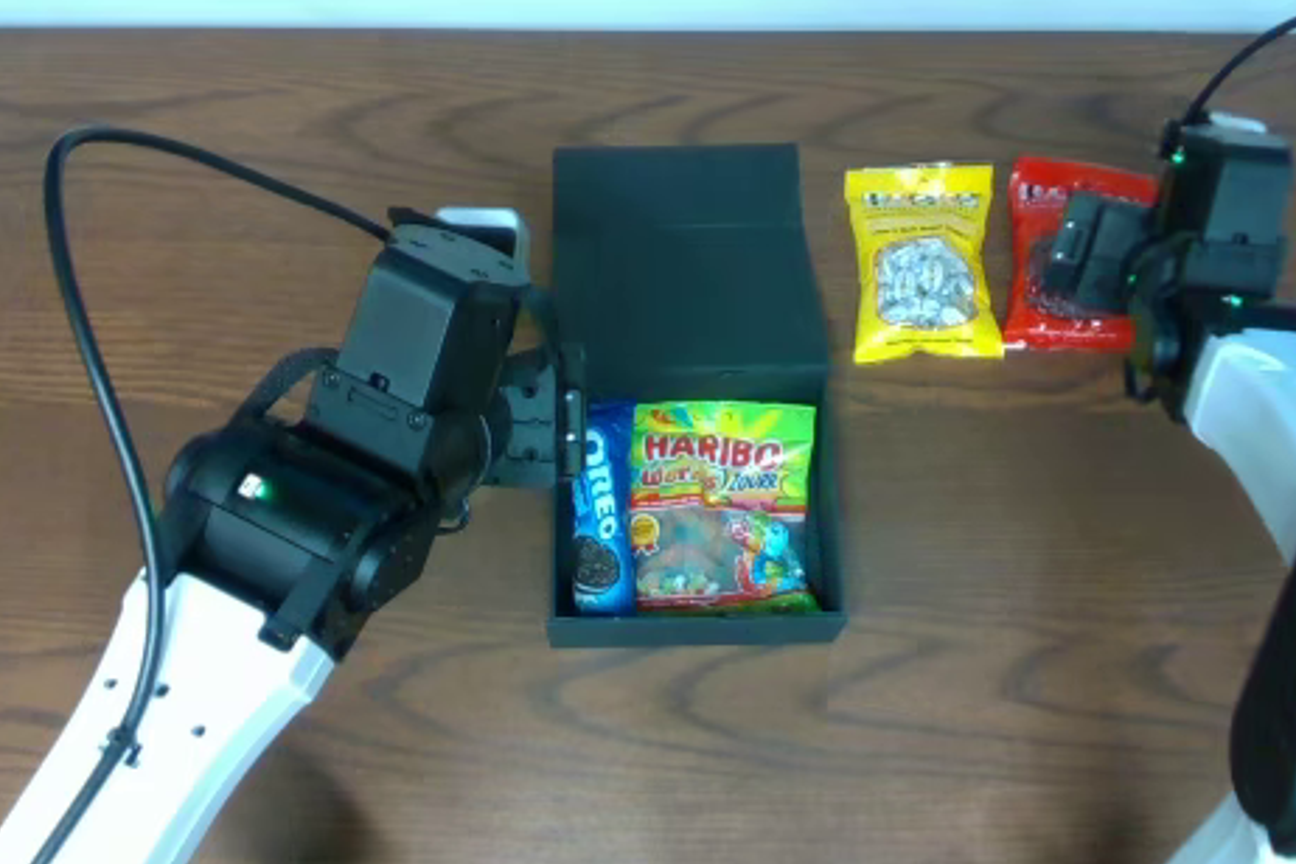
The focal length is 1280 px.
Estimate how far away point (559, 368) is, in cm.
59.2
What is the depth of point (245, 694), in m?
0.42
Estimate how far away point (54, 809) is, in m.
0.41
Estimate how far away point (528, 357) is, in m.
0.59
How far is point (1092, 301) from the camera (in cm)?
83.3
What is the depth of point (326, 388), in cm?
48.3
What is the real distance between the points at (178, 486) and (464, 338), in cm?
11.6
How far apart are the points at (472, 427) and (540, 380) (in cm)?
5.6
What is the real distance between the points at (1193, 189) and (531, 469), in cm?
39.5
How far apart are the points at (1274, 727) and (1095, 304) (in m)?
0.40
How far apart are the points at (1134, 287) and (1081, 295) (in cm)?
5.9
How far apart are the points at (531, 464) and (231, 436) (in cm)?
18.3
